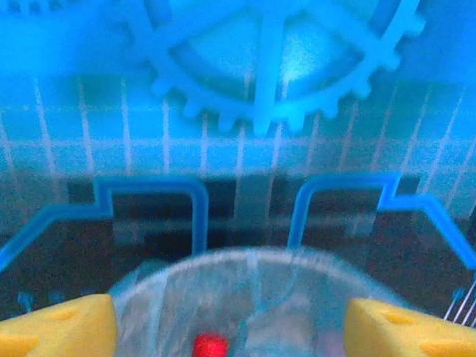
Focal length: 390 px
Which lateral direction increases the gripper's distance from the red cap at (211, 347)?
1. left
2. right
2.
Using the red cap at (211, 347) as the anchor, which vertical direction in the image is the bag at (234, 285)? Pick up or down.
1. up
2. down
1.
